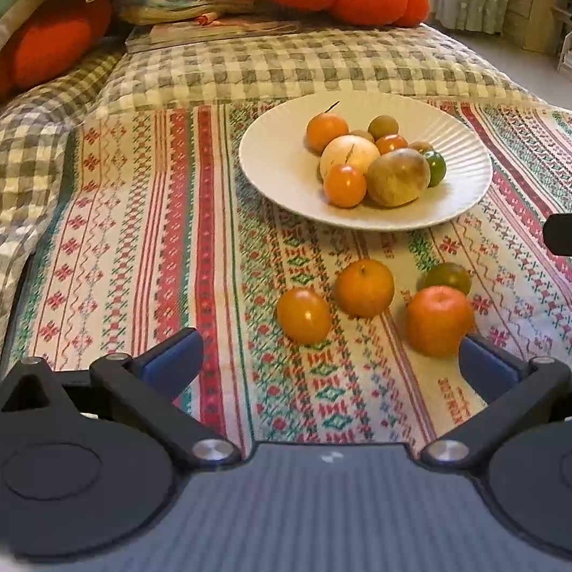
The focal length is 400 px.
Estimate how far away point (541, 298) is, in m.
0.270
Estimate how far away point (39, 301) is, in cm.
25.0
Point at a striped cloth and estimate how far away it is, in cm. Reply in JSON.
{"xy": [140, 219], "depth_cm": 32.2}
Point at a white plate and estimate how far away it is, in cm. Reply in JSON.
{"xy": [269, 165], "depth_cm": 32.1}
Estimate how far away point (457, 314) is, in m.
0.221
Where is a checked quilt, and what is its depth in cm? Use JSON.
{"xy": [258, 64], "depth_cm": 41.3}
